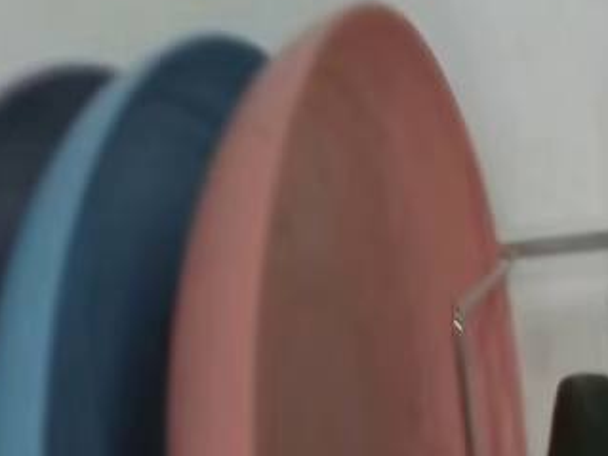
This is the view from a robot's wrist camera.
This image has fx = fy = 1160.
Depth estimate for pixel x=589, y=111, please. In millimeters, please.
373
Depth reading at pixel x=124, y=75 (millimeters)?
236
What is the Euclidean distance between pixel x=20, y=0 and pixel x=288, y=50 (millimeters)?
246
